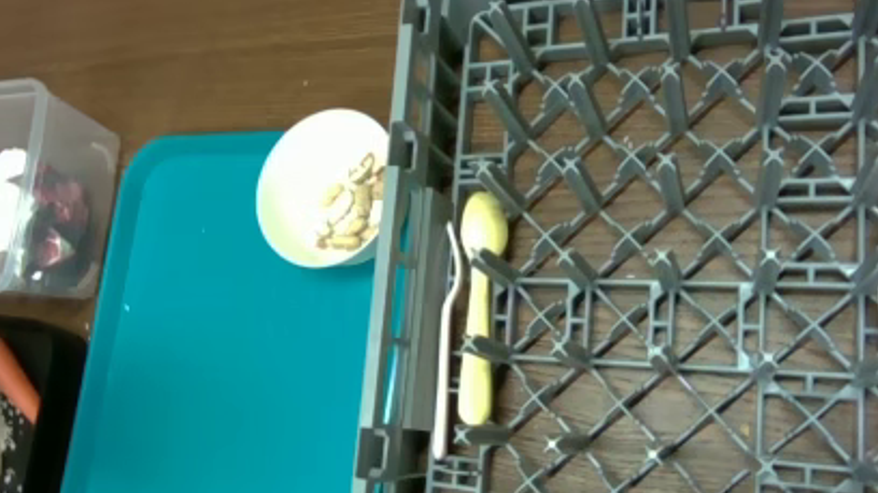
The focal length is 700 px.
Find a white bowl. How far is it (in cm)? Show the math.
Position in the image: (326, 143)
Edges: (310, 268), (329, 110)
Span in pixels = sqrt((329 - 310)**2 + (268 - 110)**2) = 159 px
Physical span ~ 12.0 cm
Depth = focal length * physical span / span in pixels = 700 * 12.0 / 159 = 52.8 cm
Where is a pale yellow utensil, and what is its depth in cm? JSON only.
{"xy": [485, 229], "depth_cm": 46.6}
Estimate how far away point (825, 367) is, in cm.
39.7
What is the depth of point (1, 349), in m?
0.64
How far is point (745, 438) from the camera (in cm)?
40.9
